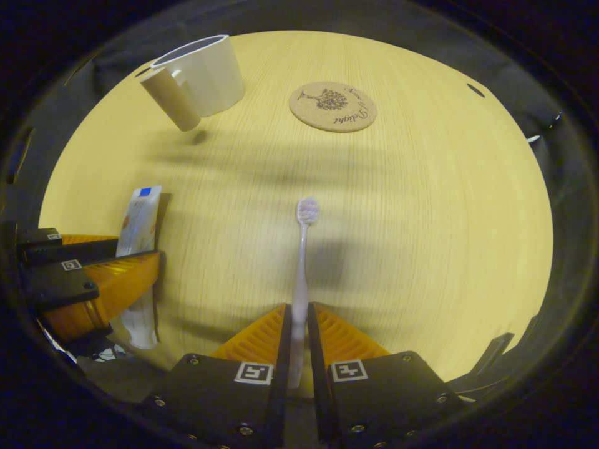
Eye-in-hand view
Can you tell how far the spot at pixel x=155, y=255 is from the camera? 11.7 cm.
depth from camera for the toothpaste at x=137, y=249 11.1 cm.
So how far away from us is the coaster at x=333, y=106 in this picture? 15.8 cm.
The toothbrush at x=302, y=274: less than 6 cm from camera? No.
